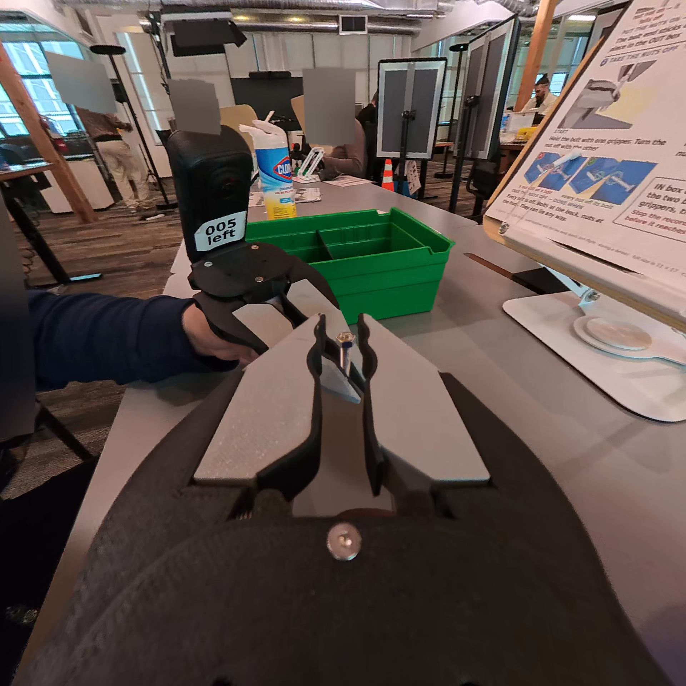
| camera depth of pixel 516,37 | 74cm. |
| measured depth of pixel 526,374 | 31cm. |
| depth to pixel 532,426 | 26cm. |
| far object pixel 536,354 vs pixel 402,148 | Pixel 402,148. |
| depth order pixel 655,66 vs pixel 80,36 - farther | Pixel 80,36. |
